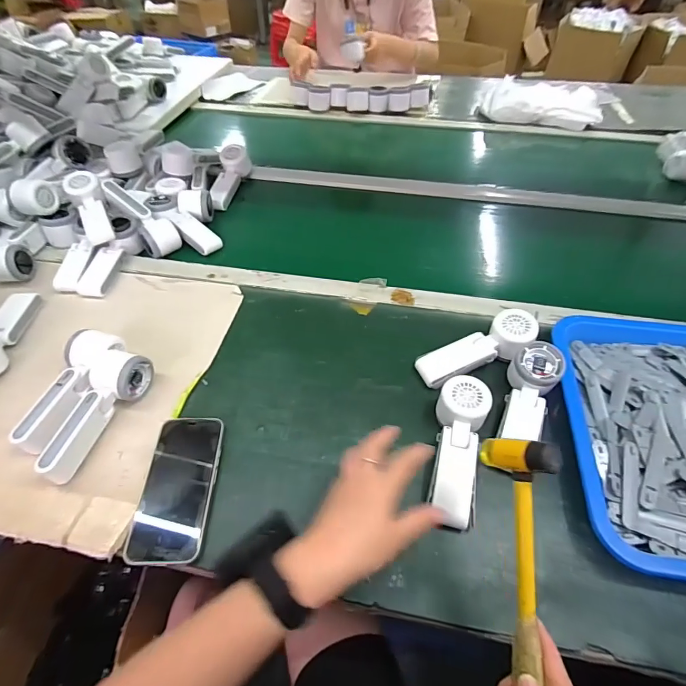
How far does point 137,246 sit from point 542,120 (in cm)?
102.6

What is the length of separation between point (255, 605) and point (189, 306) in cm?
45.7

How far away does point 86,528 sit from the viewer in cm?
43.7

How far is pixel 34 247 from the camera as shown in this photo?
28.70 inches

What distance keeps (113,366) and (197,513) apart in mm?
229

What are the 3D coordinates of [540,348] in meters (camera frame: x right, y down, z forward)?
(0.249, 0.007, 0.514)

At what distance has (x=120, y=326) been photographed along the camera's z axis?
619mm

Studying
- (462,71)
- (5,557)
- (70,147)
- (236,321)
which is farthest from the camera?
(462,71)

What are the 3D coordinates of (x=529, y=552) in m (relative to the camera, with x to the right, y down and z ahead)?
(0.143, 0.161, 0.313)

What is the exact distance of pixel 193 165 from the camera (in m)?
0.849

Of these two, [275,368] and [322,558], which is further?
[275,368]

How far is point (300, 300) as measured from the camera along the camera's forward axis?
65.1 cm

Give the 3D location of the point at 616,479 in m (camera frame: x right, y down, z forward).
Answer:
(0.289, 0.144, 0.430)

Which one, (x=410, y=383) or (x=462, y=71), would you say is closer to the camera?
(x=410, y=383)

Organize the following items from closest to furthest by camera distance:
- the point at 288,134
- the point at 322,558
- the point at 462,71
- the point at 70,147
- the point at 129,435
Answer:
the point at 322,558 → the point at 129,435 → the point at 70,147 → the point at 288,134 → the point at 462,71

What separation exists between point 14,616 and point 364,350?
83.7 centimetres

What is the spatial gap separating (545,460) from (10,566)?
0.919 metres

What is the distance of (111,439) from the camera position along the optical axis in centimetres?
50.2

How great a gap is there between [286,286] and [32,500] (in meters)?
0.429

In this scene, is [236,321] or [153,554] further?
[236,321]

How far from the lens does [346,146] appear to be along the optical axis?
1.376 metres

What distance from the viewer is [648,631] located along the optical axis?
1.223 feet

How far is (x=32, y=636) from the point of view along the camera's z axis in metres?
0.814
